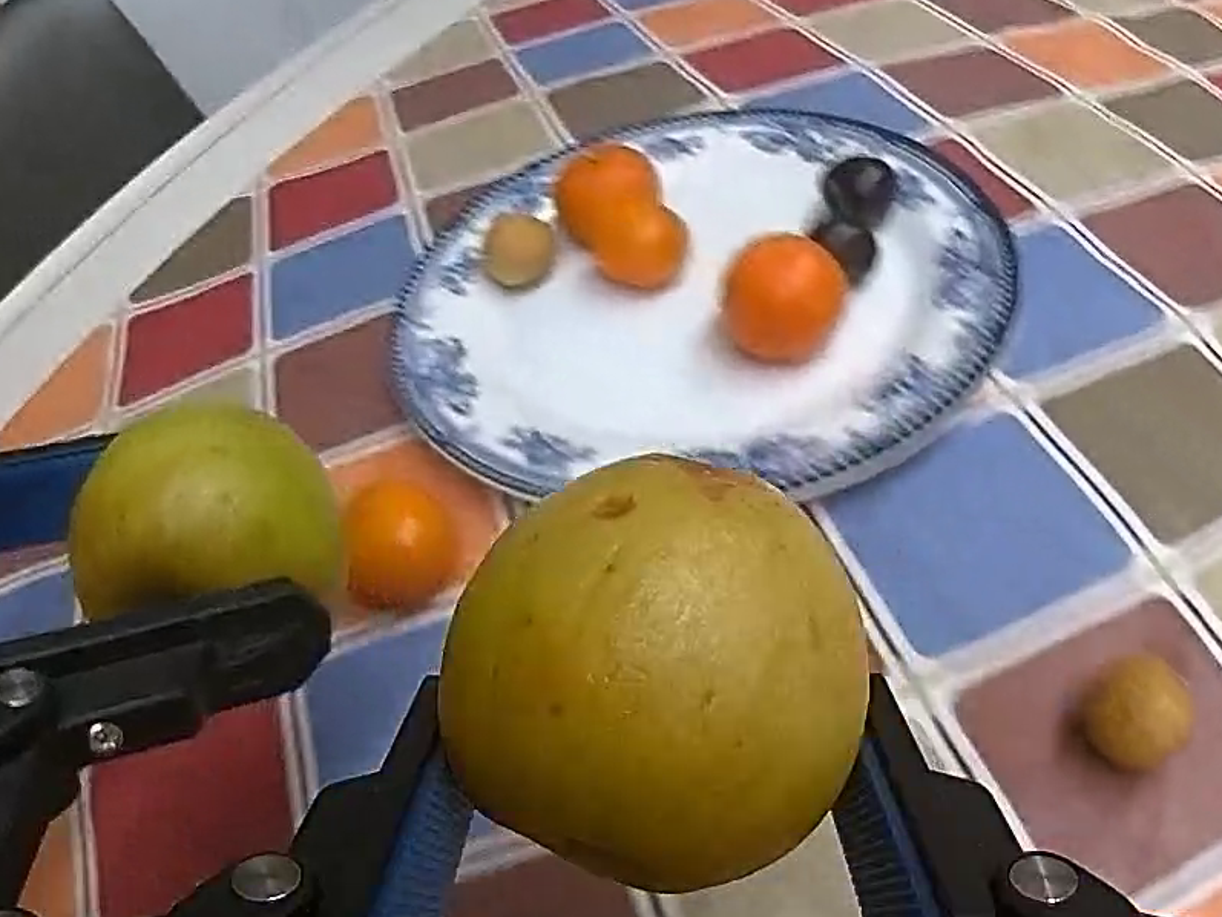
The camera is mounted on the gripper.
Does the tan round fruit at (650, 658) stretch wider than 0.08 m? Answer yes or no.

No.

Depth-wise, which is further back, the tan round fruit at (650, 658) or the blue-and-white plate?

The blue-and-white plate is the farther one.

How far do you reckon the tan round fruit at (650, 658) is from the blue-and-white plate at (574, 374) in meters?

About 0.230 m.

